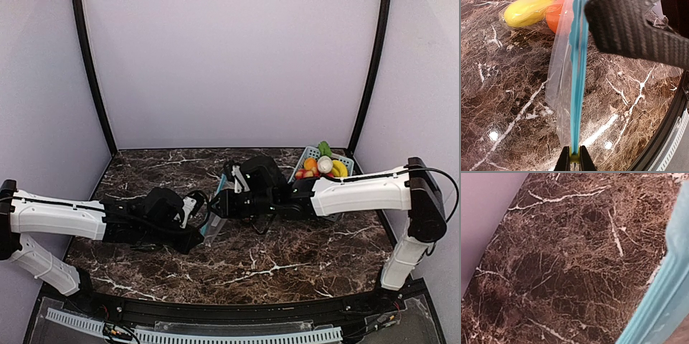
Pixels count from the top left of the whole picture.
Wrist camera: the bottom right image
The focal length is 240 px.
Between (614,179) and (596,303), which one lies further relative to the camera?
(614,179)

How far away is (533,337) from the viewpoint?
0.344 m

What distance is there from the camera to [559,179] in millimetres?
482

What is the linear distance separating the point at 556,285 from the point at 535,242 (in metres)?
0.114

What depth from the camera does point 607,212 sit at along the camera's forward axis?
35.6cm

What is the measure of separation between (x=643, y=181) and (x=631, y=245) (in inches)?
4.14

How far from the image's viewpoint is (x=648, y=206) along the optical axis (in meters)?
0.315

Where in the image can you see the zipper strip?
(672,295)

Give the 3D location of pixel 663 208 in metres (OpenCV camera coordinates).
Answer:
(0.113, -0.066, 0.297)

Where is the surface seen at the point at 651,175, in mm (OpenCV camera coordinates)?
(111, -123, 334)

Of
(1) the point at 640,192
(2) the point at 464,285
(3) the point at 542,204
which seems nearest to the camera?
(1) the point at 640,192

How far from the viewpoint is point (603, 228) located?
34.8 cm

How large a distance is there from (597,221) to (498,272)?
0.778 ft

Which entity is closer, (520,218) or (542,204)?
(542,204)

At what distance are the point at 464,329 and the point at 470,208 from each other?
0.284 m

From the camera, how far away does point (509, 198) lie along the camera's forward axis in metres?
0.611

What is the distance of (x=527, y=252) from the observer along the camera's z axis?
44.1 cm

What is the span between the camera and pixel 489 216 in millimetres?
588
